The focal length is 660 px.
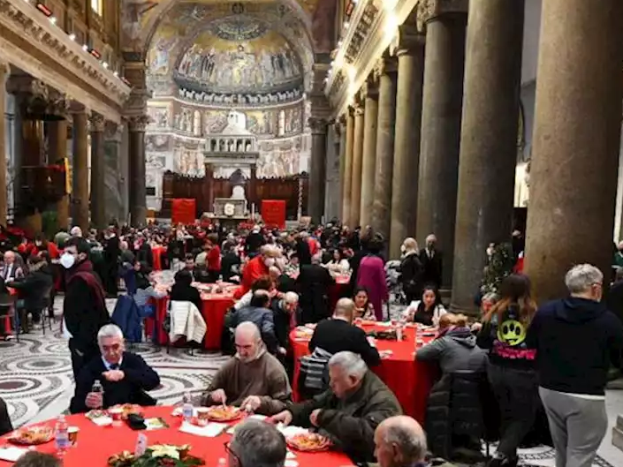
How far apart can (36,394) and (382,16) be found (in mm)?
12519

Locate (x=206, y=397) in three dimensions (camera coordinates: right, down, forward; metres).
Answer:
(-0.69, 1.08, 4.20)

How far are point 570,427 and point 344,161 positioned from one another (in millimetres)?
21306

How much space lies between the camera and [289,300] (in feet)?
22.5

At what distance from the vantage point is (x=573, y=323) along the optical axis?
3928mm

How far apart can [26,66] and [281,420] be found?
15.6m

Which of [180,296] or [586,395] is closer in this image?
[586,395]

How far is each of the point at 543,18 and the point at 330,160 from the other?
975 inches

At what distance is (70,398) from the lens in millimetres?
6254

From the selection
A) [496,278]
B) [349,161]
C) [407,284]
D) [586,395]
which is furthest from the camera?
[349,161]

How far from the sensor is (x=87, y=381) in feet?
14.1

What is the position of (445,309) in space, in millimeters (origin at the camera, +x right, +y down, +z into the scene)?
(1686, 987, 8666)

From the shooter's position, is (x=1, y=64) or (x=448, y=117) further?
(x=1, y=64)

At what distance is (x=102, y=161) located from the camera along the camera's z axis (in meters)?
24.6

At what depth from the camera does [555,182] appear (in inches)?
231

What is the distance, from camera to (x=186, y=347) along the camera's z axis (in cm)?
892

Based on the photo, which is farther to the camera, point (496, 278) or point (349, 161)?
point (349, 161)

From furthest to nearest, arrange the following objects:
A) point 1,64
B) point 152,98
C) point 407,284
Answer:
point 152,98
point 1,64
point 407,284

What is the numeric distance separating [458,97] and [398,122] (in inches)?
98.8

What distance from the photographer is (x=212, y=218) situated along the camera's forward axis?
105 feet

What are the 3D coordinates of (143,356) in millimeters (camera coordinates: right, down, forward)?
(-2179, 1593, 8245)

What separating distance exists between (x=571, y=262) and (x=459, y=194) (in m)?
2.61

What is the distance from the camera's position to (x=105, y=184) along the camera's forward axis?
2545 cm
